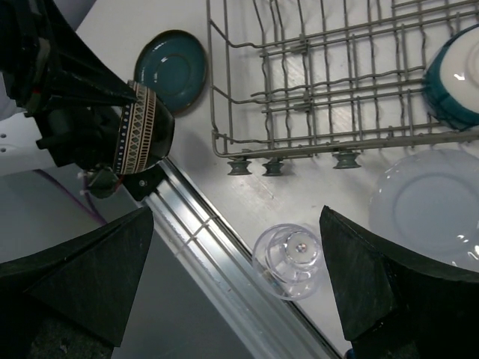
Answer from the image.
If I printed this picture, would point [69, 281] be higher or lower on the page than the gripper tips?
Lower.

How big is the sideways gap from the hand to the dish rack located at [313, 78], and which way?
Right by 9.7 cm.

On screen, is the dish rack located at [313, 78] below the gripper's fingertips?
No.

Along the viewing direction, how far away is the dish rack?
Approx. 40.7 cm.

